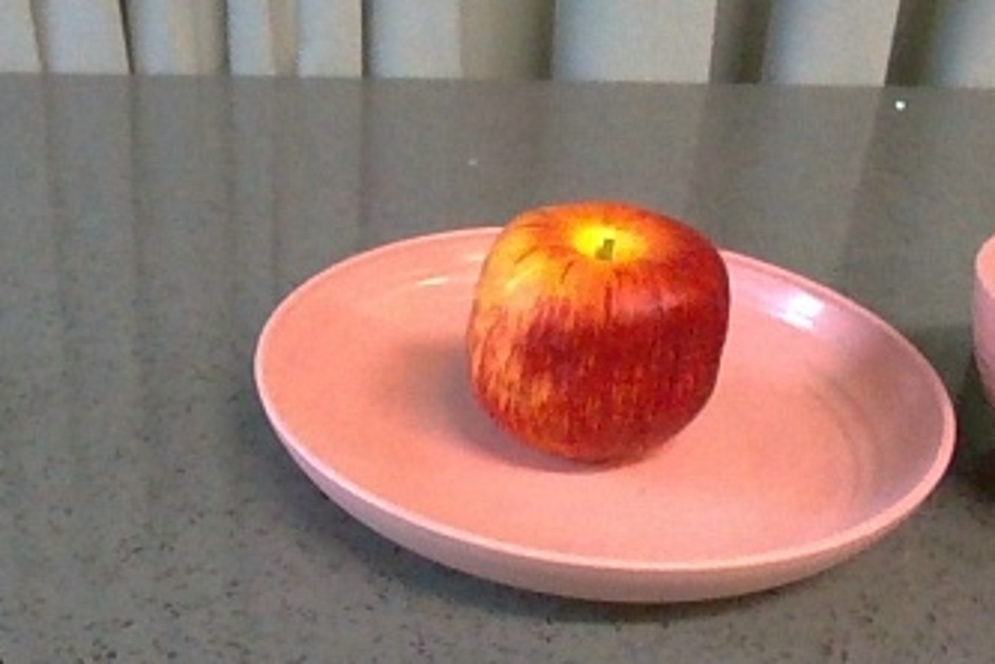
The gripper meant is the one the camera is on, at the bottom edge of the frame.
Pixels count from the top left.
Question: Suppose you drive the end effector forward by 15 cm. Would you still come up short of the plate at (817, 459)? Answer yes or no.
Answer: yes

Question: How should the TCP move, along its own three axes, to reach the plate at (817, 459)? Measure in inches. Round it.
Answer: Go 5 in right, 4 in down and 8 in forward.

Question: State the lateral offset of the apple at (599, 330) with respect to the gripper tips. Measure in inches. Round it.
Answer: 2 in right, more or less.

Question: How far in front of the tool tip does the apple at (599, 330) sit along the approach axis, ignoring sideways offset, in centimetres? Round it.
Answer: 19 cm forward.

